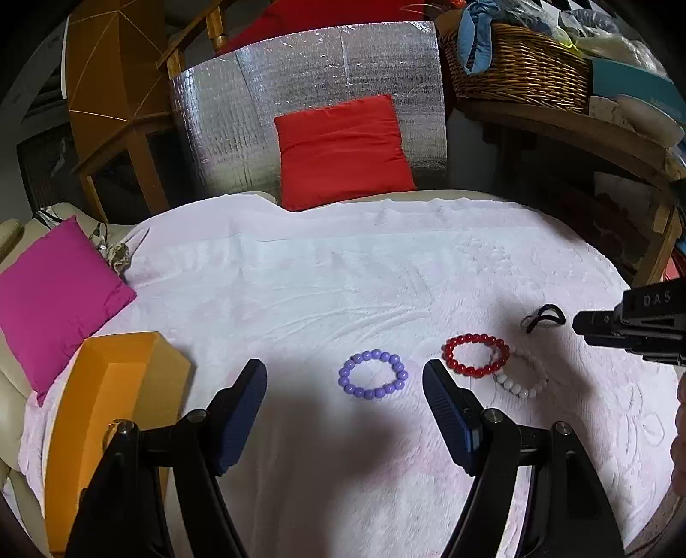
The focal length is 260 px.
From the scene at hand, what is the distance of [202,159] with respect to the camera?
853mm

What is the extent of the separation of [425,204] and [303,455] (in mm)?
522

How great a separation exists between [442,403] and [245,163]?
1059 millimetres

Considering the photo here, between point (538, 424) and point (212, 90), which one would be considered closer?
point (538, 424)

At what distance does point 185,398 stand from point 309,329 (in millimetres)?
170

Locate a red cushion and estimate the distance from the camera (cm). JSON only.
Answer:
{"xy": [343, 150], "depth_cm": 71.4}

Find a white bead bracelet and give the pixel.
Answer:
(521,378)

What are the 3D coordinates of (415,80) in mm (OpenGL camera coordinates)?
(254, 745, -664)

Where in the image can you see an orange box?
[107,412]

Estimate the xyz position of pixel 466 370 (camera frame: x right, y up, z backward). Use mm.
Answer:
(114, -70, -216)

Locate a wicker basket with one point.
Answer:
[519,69]

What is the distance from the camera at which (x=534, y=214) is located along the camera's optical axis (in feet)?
1.455

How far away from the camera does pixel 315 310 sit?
0.320 m

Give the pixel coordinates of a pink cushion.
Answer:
(56, 296)

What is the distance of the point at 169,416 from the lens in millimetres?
204

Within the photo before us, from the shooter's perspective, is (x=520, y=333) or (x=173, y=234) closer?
(x=520, y=333)

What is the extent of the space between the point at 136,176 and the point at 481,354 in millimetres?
1104

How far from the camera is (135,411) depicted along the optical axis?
16.1cm

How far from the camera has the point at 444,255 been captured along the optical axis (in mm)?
368

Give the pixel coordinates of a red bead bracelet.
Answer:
(476, 354)

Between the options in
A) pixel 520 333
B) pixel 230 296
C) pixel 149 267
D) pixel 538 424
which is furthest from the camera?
pixel 149 267

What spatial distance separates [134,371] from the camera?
0.860 ft

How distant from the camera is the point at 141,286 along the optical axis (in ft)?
1.672
